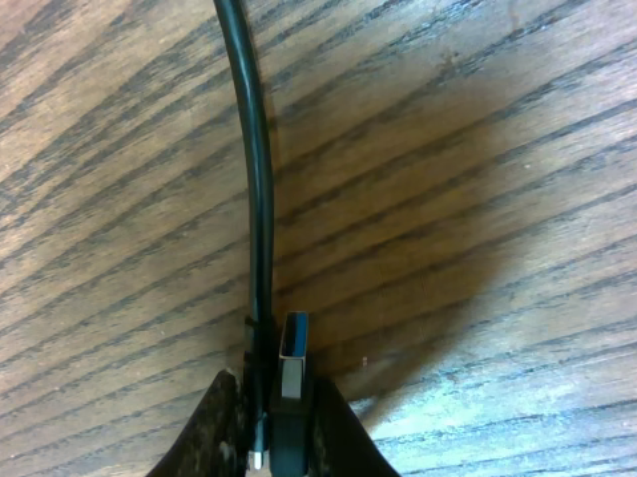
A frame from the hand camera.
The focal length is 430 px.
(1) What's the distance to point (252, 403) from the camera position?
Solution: 0.090m from the camera.
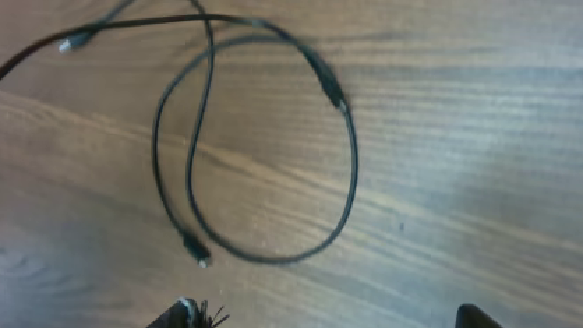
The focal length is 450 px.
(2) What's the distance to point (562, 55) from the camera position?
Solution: 0.285m from the camera.
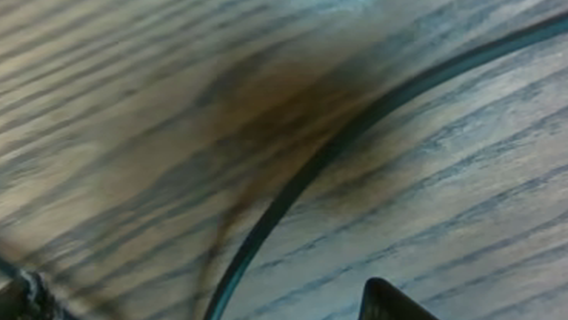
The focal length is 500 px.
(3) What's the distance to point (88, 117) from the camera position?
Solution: 0.125m from the camera.
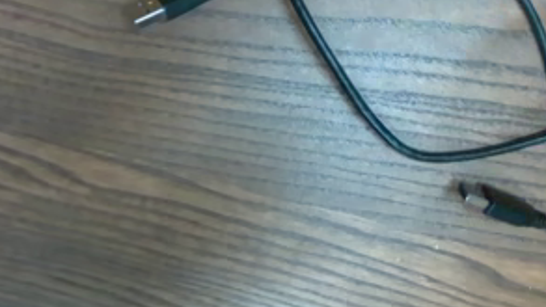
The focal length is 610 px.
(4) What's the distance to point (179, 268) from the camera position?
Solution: 0.271m from the camera.
